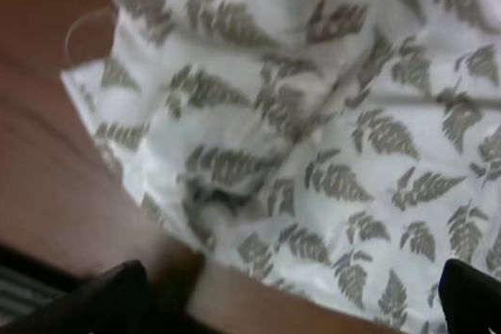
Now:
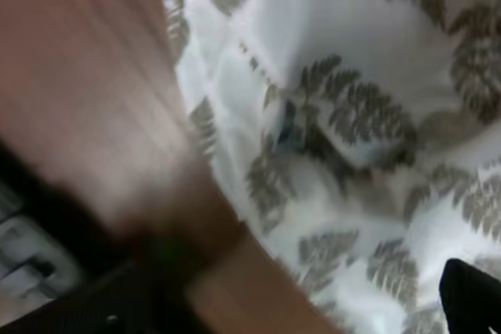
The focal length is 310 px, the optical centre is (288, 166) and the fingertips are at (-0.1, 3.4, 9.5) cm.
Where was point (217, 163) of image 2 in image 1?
[168, 224]
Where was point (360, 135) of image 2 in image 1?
[233, 180]
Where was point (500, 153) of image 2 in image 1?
[319, 155]
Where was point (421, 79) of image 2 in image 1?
[255, 135]
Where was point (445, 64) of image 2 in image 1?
[263, 122]
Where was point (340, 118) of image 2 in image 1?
[217, 175]
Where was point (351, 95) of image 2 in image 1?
[218, 161]
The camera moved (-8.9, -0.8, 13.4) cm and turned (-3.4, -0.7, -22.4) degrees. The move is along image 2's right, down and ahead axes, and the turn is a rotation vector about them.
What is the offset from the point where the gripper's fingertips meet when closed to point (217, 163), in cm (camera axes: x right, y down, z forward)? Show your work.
In image 1: (168, 224)
Lens distortion: small
Without the rotation = (168, 224) rotated by (3.4, 0.7, 22.4) degrees = (163, 157)
Shift in x = 163 − 217 = -54 px
Pixels from centre = 163 − 288 = -125 px
Depth = (focal length × move right − pixels from centre × move ahead) / shift = (310 × (-8.9) − (-125) × 13.4) / (-54) = (-2759 − (-1675)) / (-54) = -1084 / (-54) = 20.1 cm
Right of the camera = (x − centre x) × depth / focal length = (217 − 288) × 20.1 / 310 = -4.6 cm
Down from the camera = (y − centre y) × depth / focal length = (163 − 166) × 20.1 / 310 = -0.2 cm
From the fingertips = (right, down, depth) − fingertips = (-4.6, -0.2, 20.1) − (-0.1, 3.4, 9.5) = (-4.5, -3.6, 10.6) cm
Between the fingers? no
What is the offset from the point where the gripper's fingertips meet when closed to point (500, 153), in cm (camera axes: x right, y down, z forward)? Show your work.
In image 1: (319, 155)
Lens distortion: small
Without the rotation = (319, 155) rotated by (3.4, 0.7, 22.4) degrees = (328, 150)
Shift in x = 328 − 500 = -172 px
Pixels from centre = 328 − 288 = 40 px
Depth = (focal length × move right − pixels from centre × move ahead) / shift = (310 × (-8.9) − 40 × 13.4) / (-172) = (-2759 − 536) / (-172) = -3295 / (-172) = 19.2 cm
Right of the camera ≈ 13.3 cm
Down from the camera ≈ -0.8 cm
From the fingertips = (right, down, depth) − fingertips = (13.3, -0.8, 19.2) − (-0.1, 3.4, 9.5) = (13.4, -4.2, 9.7) cm
Between the fingers? no
